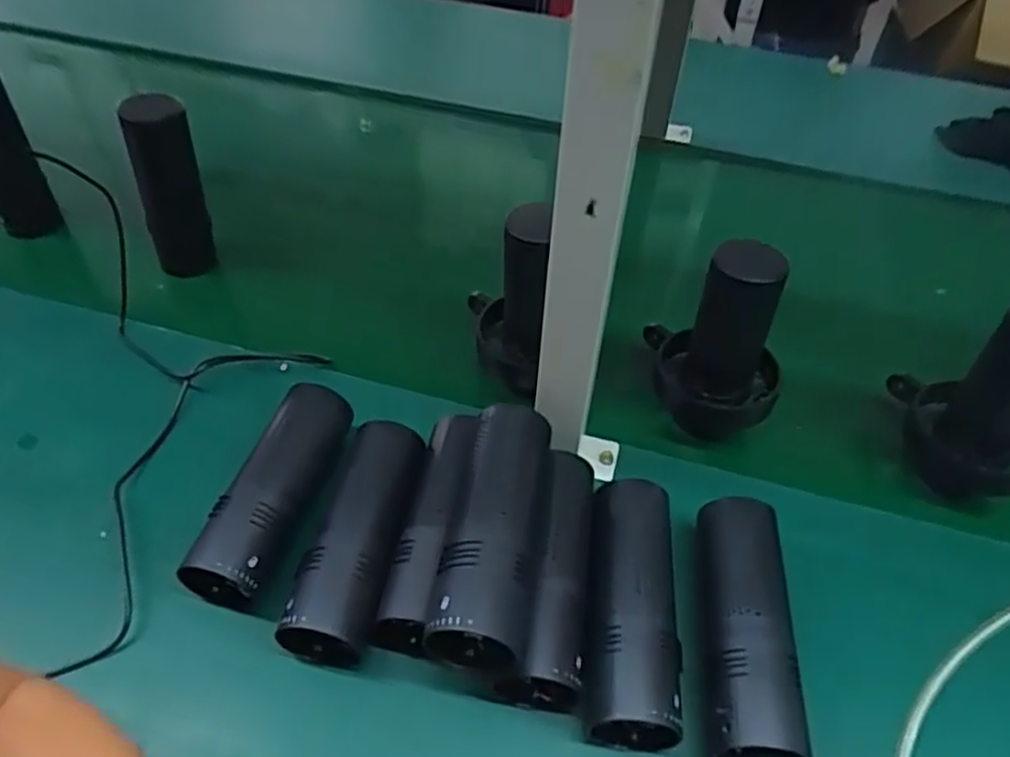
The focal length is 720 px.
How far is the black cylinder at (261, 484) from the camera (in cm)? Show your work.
Endpoints: (327, 387), (206, 601)
Physical size ≈ 17.6 cm
Apparent size = √((327 - 206)² + (601 - 387)²) = 246 px
Depth = focal length × physical size / apparent size = 720 × 17.6 / 246 = 51.5 cm
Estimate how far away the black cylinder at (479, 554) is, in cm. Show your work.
Endpoints: (520, 406), (467, 667)
Physical size ≈ 16.7 cm
Apparent size = √((520 - 467)² + (667 - 406)²) = 266 px
Depth = focal length × physical size / apparent size = 720 × 16.7 / 266 = 45.2 cm
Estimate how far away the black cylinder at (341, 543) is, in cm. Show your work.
Endpoints: (394, 421), (314, 662)
Physical size ≈ 17.5 cm
Apparent size = √((394 - 314)² + (662 - 421)²) = 254 px
Depth = focal length × physical size / apparent size = 720 × 17.5 / 254 = 49.6 cm
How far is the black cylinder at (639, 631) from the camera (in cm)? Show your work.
Endpoints: (634, 478), (632, 749)
Physical size ≈ 17.8 cm
Apparent size = √((634 - 632)² + (749 - 478)²) = 271 px
Depth = focal length × physical size / apparent size = 720 × 17.8 / 271 = 47.3 cm
